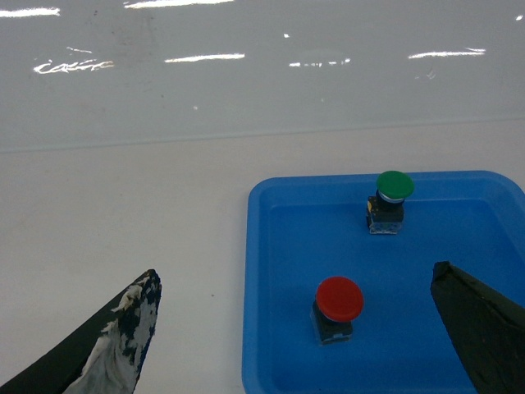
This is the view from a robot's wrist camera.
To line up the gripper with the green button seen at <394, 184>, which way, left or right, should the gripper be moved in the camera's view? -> Right.
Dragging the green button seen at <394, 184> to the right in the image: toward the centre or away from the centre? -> Away from the centre.
